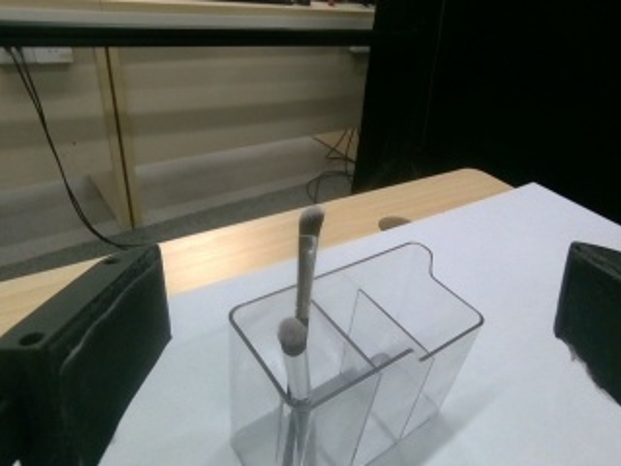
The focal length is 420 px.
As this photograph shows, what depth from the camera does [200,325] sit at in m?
0.311

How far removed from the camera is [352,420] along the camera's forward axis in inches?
7.19

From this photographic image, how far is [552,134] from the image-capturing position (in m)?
1.051

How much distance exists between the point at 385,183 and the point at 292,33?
2.251 ft

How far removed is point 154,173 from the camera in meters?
1.621

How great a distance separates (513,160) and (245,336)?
1186mm

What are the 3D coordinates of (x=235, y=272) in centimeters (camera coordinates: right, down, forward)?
(-7.0, 3.7, 39.7)

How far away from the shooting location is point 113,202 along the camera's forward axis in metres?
1.485

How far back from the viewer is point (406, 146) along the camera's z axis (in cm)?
149.2

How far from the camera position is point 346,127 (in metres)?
1.875

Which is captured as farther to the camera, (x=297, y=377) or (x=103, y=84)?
(x=103, y=84)

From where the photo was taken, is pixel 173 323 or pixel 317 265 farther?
pixel 317 265

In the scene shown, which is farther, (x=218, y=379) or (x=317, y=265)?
(x=317, y=265)

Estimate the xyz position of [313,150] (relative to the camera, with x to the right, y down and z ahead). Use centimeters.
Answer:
(1.5, -40.6, 207.0)

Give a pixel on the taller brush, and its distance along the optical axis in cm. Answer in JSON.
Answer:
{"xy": [309, 263], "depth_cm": 20.4}

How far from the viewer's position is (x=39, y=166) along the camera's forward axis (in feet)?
3.950

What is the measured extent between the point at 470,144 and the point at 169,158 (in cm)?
99.7

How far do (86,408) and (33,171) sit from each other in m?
1.382
